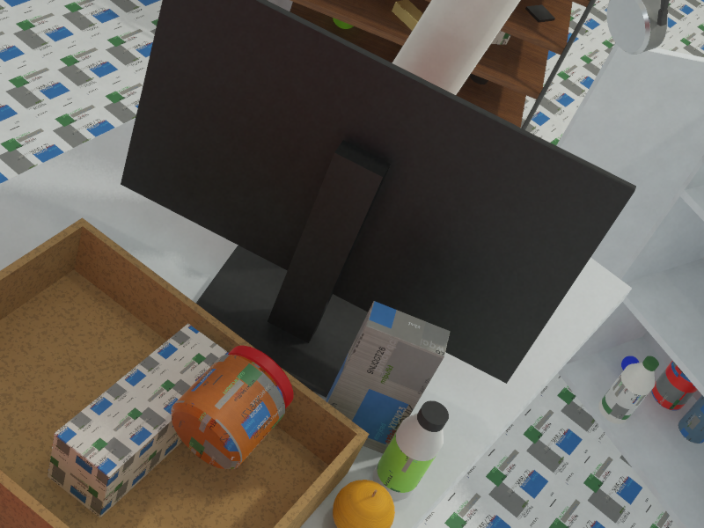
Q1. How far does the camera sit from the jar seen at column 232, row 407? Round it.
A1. 3 ft

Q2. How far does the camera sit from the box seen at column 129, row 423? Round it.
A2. 4 ft

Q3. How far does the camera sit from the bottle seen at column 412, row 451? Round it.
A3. 4 ft

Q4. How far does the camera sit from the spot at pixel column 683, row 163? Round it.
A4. 7 ft

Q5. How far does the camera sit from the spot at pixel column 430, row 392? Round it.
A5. 4 ft

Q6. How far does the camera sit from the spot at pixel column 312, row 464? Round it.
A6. 4 ft

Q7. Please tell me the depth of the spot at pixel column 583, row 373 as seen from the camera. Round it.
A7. 8 ft

